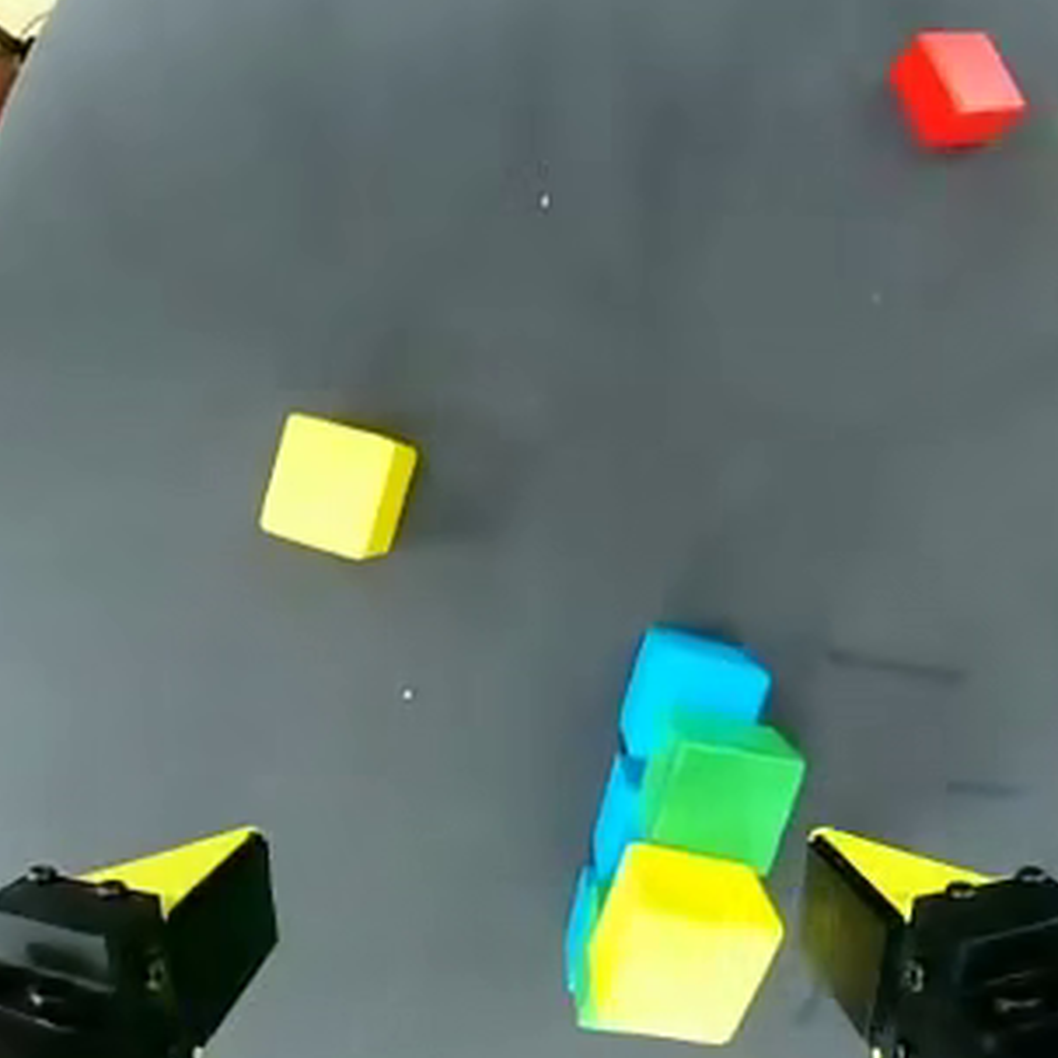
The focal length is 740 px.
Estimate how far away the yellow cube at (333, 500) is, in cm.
18.8
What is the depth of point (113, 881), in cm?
7.2
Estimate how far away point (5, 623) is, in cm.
21.2
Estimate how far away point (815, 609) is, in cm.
21.0
